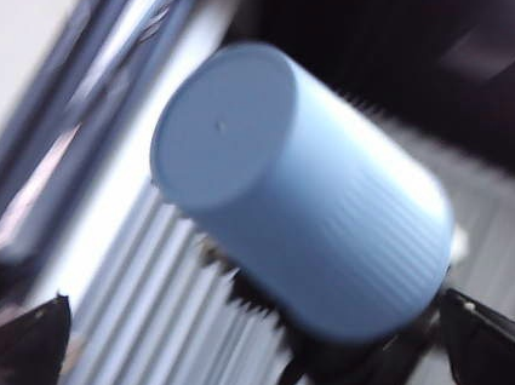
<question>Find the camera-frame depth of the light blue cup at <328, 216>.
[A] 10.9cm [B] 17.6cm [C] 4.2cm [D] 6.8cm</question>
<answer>[B]</answer>
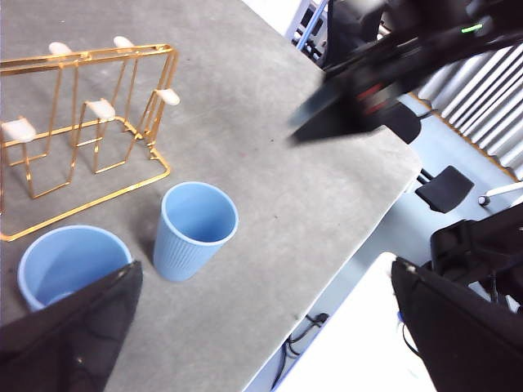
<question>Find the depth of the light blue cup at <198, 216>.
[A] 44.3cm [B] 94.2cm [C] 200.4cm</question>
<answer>[A]</answer>
